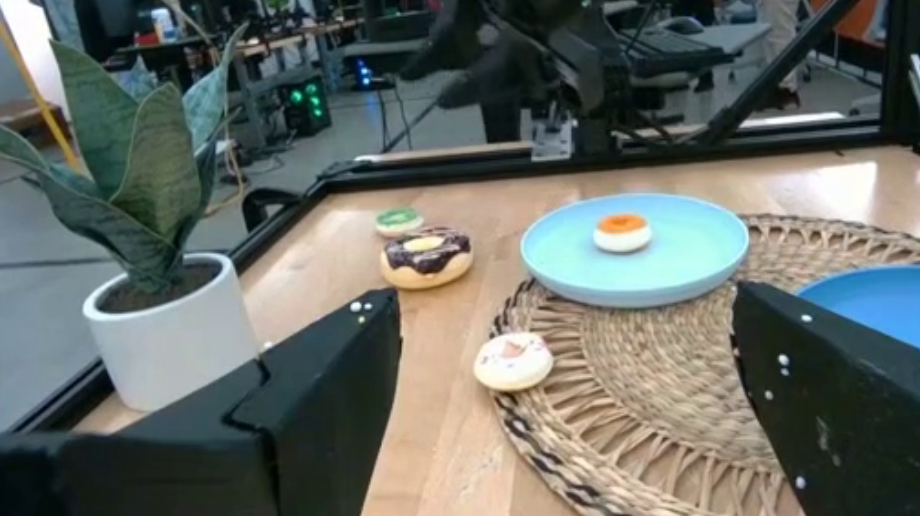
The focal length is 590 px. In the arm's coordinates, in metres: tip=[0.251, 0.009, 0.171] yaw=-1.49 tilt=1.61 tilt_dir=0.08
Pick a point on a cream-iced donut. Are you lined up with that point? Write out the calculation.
Cream-iced donut: at (515, 361)
Where the gripper would land if it went straight down: below the picture
Offset right in the picture ≈ -0.025 m
Offset up in the picture ≈ 0.214 m
Picture right, in the arm's axes = (cos(yaw), sin(yaw)) = (cos(-1.49), sin(-1.49)) = (0.081, -0.997)
Picture up, in the arm's axes = (-sin(yaw), cos(yaw)) = (0.997, 0.081)
Move = offset right × picture right + offset up × picture up = -0.025 × (0.081, -0.997) + 0.214 × (0.997, 0.081) = (0.211, 0.042) m
Goal = tip + move = (0.251, 0.009) + (0.211, 0.042) = (0.462, 0.051) m
Distance to move = √(0.211² + 0.042²) = 0.215 m
Lined up (within 0.02 m)? 0.215 ≥ 0.02, so no
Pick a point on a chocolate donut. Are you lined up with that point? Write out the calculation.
Chocolate donut: at (426, 256)
Where the gripper would land if it went straight down: below the picture
Offset right in the picture ≈ -0.100 m
Offset up in the picture ≈ 0.370 m
Picture right, in the arm's axes = (cos(yaw), sin(yaw)) = (cos(-1.49), sin(-1.49)) = (0.081, -0.997)
Picture up, in the arm's axes = (-sin(yaw), cos(yaw)) = (0.997, 0.081)
Move = offset right × picture right + offset up × picture up = -0.100 × (0.081, -0.997) + 0.370 × (0.997, 0.081) = (0.361, 0.130) m
Goal = tip + move = (0.251, 0.009) + (0.361, 0.130) = (0.612, 0.139) m
Distance to move = √(0.361² + 0.130²) = 0.384 m
Lined up (within 0.02 m)? 0.384 ≥ 0.02, so no
